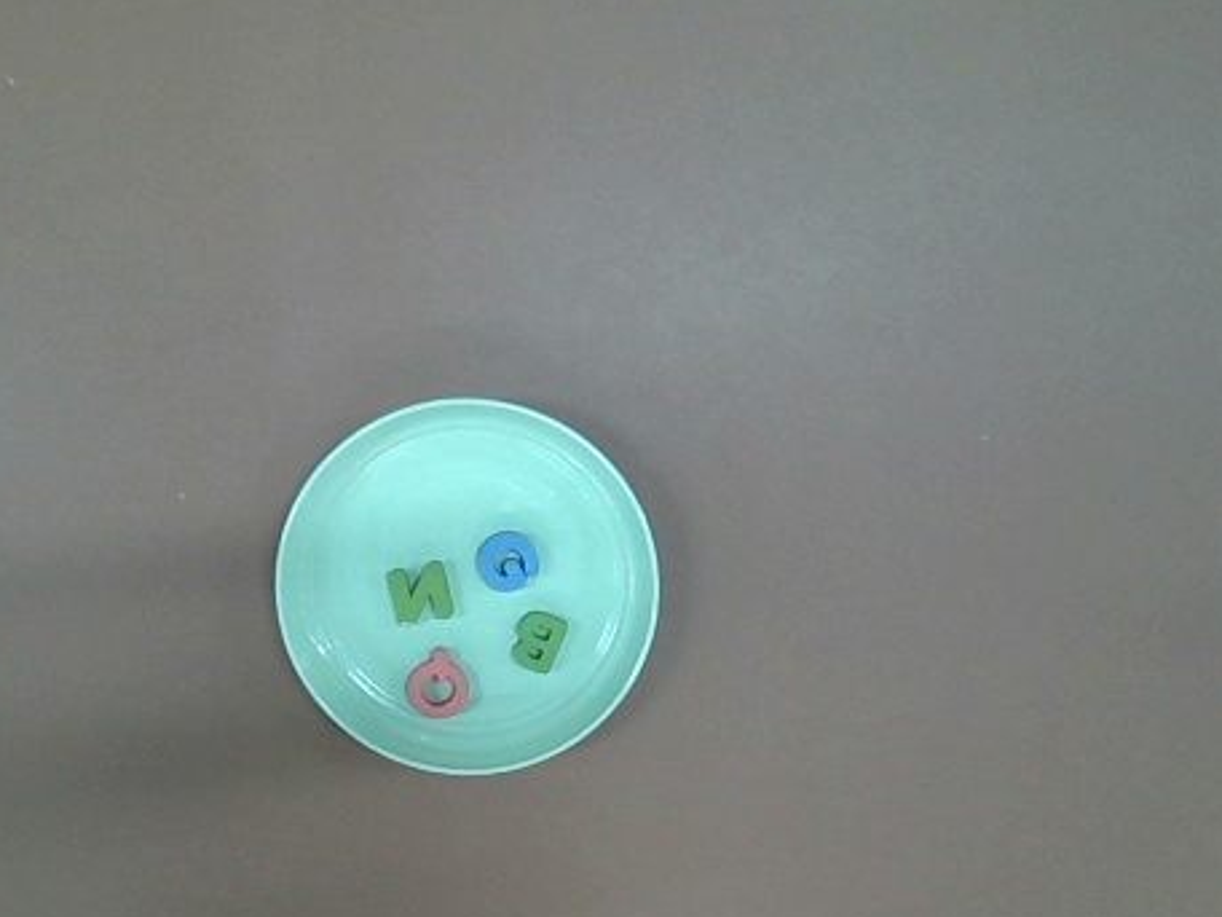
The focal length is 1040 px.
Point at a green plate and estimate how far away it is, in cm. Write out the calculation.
Position in the image: (464, 551)
Opposite edges: (277, 587), (657, 587)
Apparent size = 657 - 277 = 380 px
True size ≈ 19.7 cm
Distance = focal length · true size / apparent size = 1040 · 19.7 / 380 = 53.9 cm
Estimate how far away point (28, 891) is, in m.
0.592
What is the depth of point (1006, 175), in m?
0.515
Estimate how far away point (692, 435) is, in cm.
54.1
